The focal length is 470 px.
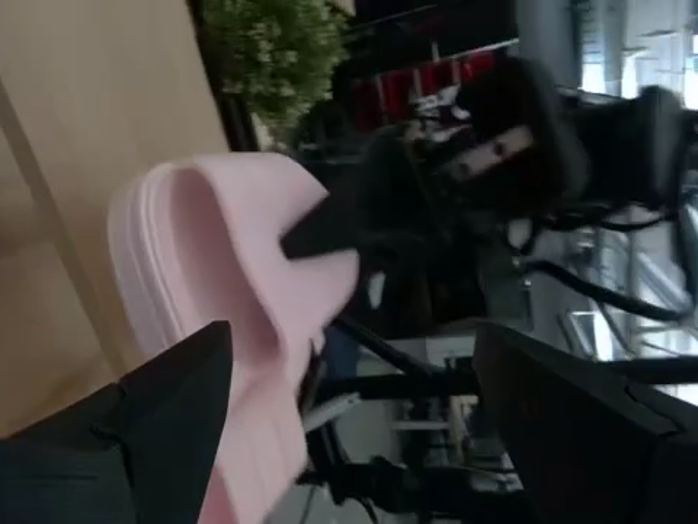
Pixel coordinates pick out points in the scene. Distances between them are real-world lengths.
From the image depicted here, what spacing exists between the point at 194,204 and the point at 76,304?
0.28 m

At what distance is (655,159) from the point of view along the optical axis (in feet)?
0.79

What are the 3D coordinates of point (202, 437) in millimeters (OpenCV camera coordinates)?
(-27, 32, 84)

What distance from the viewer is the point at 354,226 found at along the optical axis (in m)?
0.23

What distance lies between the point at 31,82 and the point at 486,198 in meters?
0.22

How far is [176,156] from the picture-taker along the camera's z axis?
318 millimetres

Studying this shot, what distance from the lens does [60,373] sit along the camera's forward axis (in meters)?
0.36

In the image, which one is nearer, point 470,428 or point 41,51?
point 41,51

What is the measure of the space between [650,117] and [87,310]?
297 mm

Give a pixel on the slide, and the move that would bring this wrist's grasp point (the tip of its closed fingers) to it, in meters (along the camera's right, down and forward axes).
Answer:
(224, 293), offset (-0.052, -0.008, 0.077)

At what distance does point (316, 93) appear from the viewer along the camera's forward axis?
557mm

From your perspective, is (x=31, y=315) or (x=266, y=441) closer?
(x=266, y=441)

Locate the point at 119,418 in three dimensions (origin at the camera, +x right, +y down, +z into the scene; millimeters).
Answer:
(-31, 21, 61)

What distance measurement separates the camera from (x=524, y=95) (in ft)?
0.64

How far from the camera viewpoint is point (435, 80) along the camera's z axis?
3.83m

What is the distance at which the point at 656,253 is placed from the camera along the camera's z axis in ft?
13.88

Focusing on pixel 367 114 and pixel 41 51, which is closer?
pixel 41 51

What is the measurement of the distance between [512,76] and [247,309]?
144 mm
